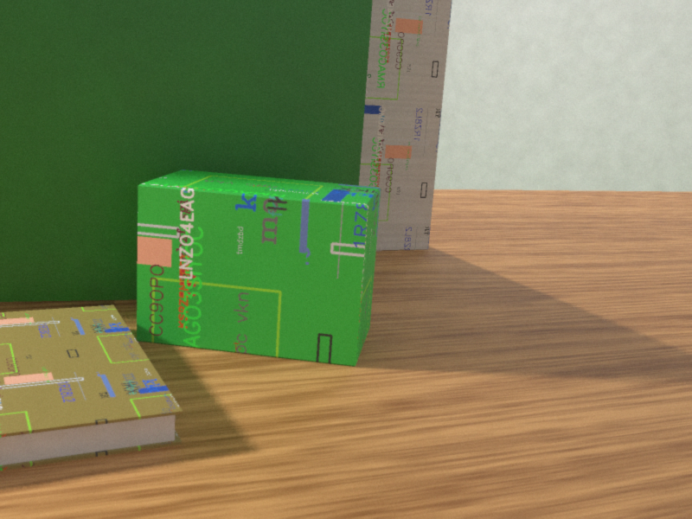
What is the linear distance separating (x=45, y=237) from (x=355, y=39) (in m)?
0.18

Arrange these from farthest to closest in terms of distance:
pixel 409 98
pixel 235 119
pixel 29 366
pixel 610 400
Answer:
1. pixel 409 98
2. pixel 235 119
3. pixel 610 400
4. pixel 29 366

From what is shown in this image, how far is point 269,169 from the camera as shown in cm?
40.4

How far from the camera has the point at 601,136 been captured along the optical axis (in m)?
3.31

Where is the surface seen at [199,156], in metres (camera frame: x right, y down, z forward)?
(-0.071, -0.050, 0.393)

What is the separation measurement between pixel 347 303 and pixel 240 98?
4.91 inches

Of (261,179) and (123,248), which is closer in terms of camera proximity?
(261,179)

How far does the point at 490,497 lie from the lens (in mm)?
241

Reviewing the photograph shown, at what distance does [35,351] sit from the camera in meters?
0.30

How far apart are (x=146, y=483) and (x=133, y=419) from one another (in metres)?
0.02

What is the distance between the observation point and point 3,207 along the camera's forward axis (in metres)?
0.37

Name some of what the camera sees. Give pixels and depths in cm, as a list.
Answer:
- box [256, 265]: 33.4 cm

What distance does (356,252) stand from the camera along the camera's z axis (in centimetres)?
32.6

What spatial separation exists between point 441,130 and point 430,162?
10.703ft

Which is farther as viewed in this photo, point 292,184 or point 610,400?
point 292,184

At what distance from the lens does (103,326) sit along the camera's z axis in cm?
33.1

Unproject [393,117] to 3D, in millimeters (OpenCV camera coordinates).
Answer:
(31, -94, 533)

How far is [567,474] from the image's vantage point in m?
0.26
